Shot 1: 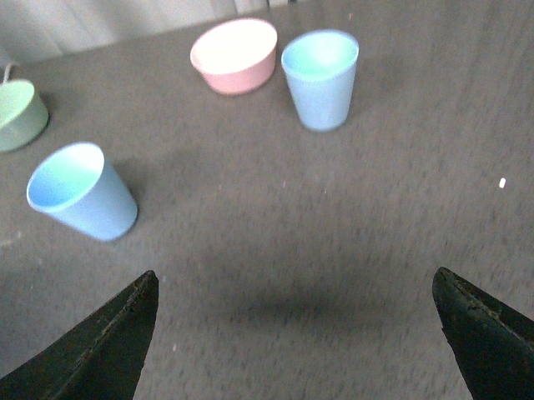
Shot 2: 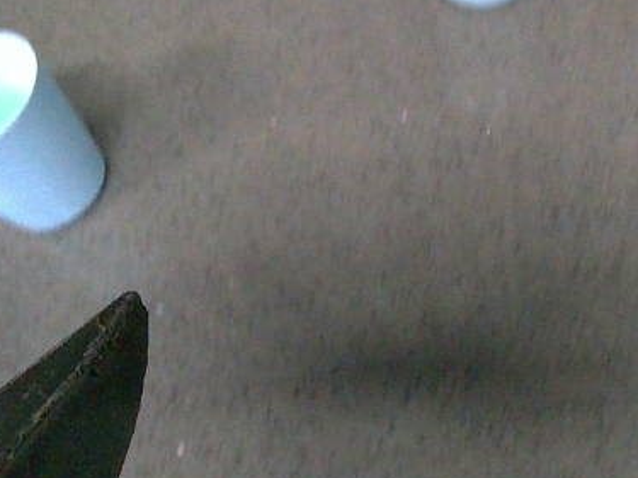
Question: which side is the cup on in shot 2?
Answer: left

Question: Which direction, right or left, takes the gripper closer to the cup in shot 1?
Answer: left

